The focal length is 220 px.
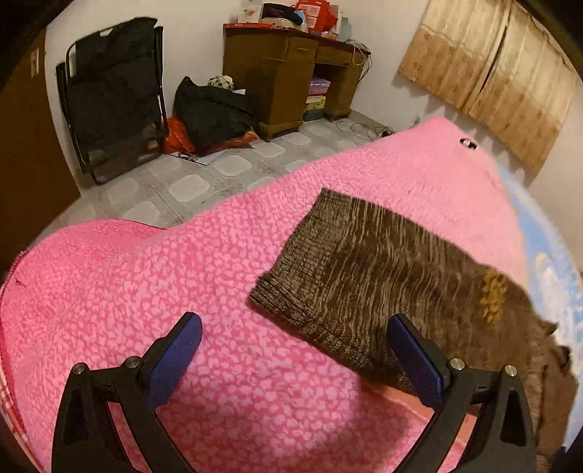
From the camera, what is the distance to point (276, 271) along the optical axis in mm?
123

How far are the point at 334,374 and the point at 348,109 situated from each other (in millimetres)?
2254

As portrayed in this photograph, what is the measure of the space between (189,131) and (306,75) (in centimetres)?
81.6

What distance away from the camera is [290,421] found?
0.080 m

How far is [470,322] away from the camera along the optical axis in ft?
0.386

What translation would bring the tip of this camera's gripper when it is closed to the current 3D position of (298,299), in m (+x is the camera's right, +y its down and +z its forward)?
(0.003, -0.009, -0.017)

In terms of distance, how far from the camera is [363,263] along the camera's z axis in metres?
0.132

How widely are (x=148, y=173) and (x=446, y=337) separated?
138.2 centimetres

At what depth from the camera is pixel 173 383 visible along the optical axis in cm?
6.8

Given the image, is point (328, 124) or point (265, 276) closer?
point (265, 276)

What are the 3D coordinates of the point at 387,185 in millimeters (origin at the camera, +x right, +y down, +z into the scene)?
(97, -66, 211)

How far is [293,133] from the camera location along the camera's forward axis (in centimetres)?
149.8

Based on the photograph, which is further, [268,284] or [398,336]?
[268,284]

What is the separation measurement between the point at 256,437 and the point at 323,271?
0.096m

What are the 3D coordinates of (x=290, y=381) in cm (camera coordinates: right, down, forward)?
(-0.2, 6.3, 9.3)

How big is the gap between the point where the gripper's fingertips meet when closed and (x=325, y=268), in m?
0.030

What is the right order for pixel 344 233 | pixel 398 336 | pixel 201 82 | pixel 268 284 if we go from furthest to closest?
pixel 201 82, pixel 344 233, pixel 268 284, pixel 398 336

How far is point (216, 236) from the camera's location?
0.443 ft

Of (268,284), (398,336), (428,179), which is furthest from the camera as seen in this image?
(428,179)

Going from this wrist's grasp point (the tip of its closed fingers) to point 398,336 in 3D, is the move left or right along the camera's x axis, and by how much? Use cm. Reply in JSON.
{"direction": "right", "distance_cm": 4.9}

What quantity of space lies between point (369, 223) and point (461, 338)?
110 mm

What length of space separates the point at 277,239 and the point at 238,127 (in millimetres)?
1297

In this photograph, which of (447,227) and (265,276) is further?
(447,227)

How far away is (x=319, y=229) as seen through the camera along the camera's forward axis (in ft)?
0.483

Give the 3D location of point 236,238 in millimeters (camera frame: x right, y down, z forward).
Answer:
(-36, -7, 137)

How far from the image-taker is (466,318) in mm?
119

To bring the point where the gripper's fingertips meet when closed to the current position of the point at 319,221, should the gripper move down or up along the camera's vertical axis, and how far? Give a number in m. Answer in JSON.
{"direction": "up", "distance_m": 0.054}
